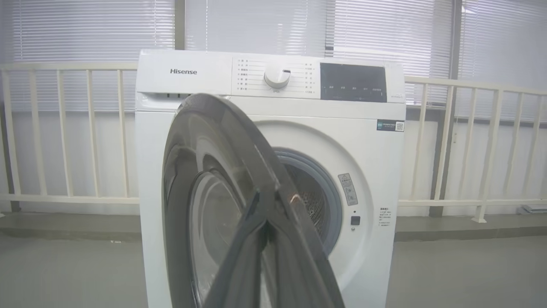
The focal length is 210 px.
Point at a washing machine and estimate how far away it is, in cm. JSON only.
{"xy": [322, 104], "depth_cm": 43.7}
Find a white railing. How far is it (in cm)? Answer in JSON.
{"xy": [481, 202], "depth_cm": 120.6}
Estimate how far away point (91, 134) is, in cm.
106.0
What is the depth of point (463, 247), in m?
1.119
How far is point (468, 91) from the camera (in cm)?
114.8
